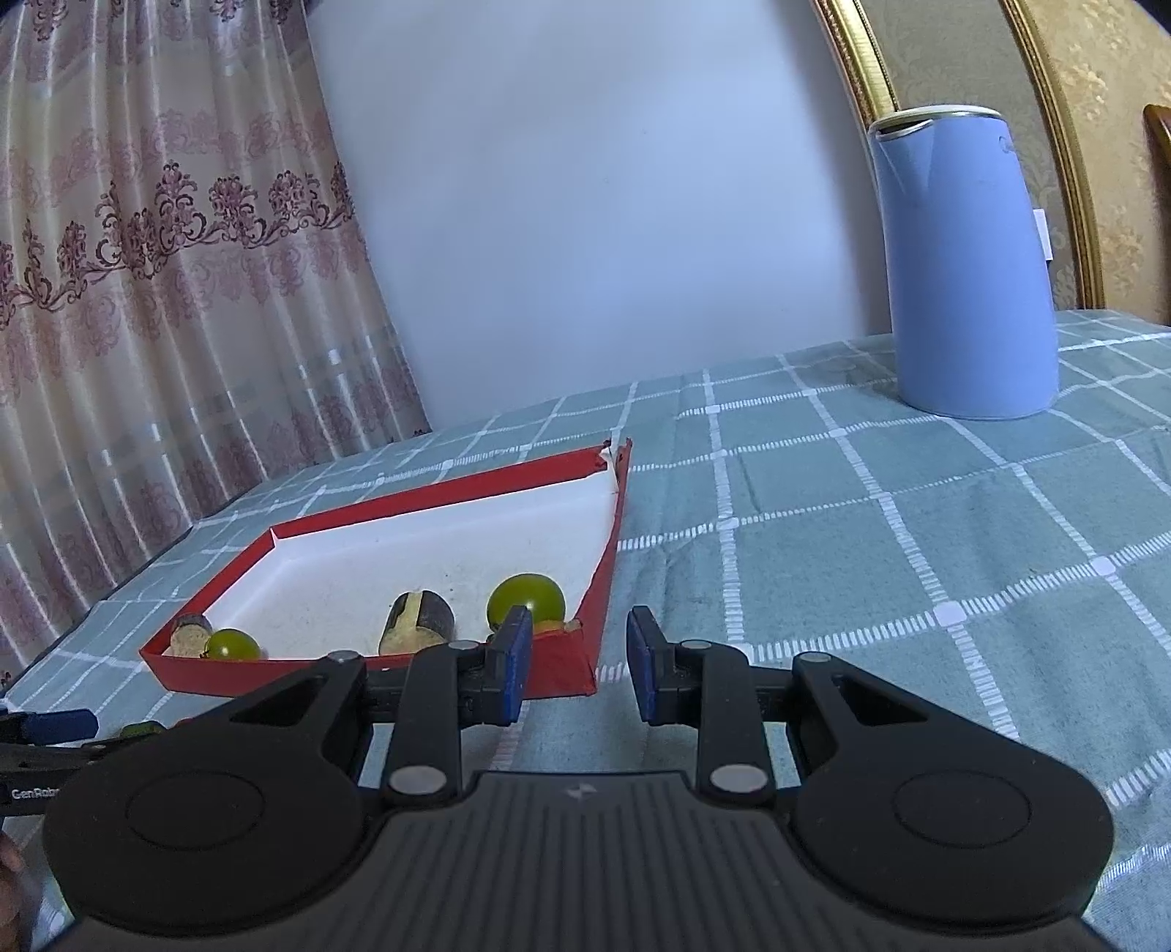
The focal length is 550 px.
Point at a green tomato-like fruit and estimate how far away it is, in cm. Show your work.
Position in the image: (518, 586)
Edges: (487, 605), (564, 595)
Size in the image = √((564 − 487)² + (605 − 595)²) = 78 px
Physical size ≈ 3.4 cm
Depth = focal length × physical size / size in the image = 550 × 3.4 / 78 = 24.0 cm
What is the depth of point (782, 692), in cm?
8.7
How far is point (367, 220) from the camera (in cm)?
125.8
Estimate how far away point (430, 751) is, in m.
0.063
